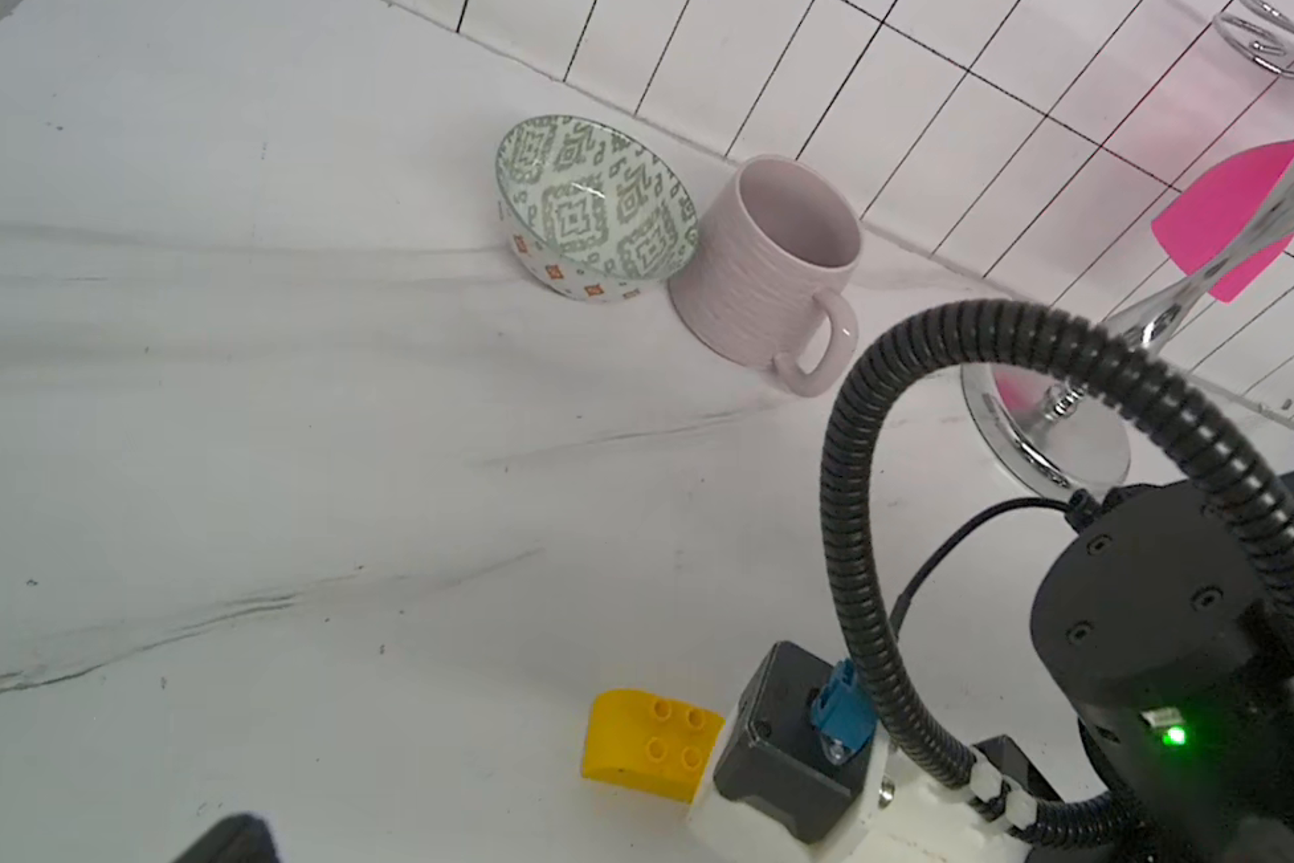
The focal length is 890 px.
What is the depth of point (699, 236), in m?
0.517
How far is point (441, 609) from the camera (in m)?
0.374
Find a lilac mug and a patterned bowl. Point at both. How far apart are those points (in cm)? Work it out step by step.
Lilac mug: pixel (790, 273), depth: about 49.8 cm
Patterned bowl: pixel (596, 207), depth: about 52.6 cm
Offset in the image plane: about 11.9 cm
Depth offset = 52.6 - 49.8 = 2.8 cm
Straight-line distance = sqrt(offset in the image plane^2 + depth offset^2) = sqrt(11.9^2 + 2.8^2) = 12.2 cm
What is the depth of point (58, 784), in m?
0.282
